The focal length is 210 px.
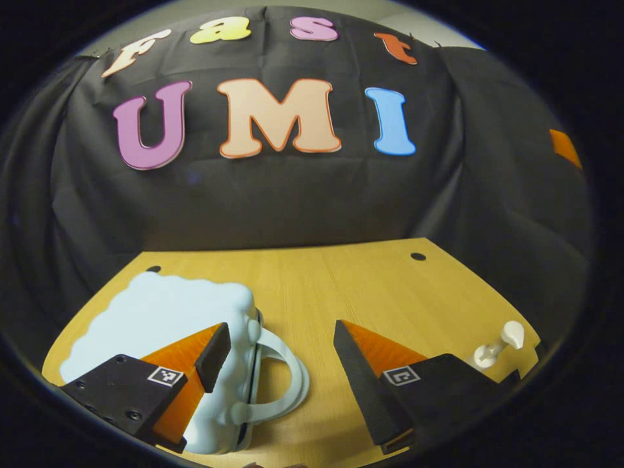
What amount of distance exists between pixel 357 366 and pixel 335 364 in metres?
0.235

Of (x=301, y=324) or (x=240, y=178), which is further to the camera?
(x=240, y=178)

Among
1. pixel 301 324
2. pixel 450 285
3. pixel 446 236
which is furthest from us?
pixel 446 236

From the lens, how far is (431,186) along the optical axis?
26.67 inches

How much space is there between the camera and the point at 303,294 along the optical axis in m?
0.448

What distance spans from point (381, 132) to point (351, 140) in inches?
4.38

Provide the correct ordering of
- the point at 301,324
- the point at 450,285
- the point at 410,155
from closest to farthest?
the point at 301,324
the point at 450,285
the point at 410,155

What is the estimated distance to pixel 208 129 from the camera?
1.466 ft

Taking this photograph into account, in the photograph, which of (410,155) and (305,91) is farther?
(410,155)

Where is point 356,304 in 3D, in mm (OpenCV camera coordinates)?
(99, 169, 416)

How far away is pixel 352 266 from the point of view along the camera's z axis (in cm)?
56.5

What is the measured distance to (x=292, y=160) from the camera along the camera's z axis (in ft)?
1.809

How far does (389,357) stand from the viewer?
0.090m

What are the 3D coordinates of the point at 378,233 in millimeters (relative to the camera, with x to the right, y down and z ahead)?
(238, -2, 715)

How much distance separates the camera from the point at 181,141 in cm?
43.5

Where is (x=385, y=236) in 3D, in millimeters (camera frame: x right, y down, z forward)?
(268, 8, 728)

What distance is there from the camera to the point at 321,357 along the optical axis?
285mm

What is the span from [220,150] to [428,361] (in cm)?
61.0

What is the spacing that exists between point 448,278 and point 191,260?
767 millimetres

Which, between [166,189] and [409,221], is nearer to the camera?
[166,189]

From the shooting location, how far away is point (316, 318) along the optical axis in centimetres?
37.7

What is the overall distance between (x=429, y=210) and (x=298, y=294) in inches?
24.49

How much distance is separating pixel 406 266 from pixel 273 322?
40.8 cm
